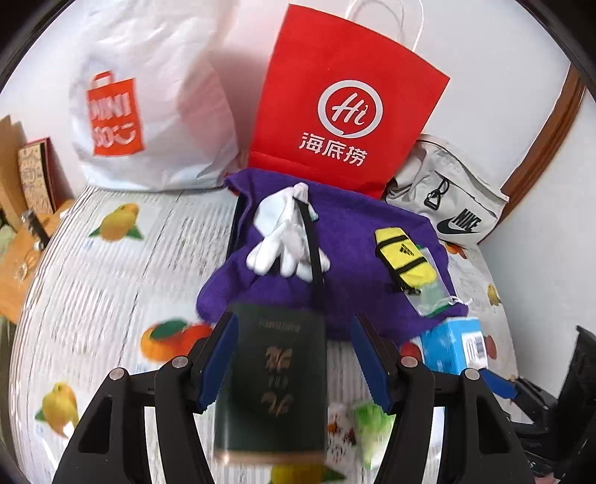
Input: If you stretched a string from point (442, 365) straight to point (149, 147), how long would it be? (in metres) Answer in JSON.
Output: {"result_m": 0.421}
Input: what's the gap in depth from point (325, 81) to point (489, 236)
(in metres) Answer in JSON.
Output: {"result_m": 0.347}
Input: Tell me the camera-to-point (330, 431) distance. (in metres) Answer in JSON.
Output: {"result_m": 0.169}
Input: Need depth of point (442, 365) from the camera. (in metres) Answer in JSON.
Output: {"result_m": 0.214}
